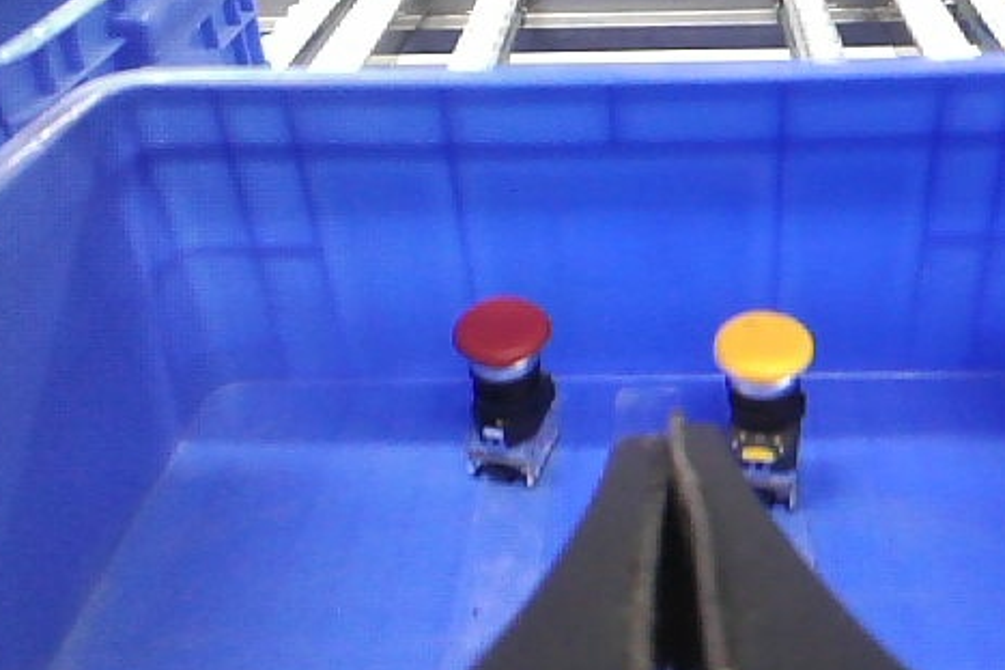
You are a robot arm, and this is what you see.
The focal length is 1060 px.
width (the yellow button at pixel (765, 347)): 1.5 in
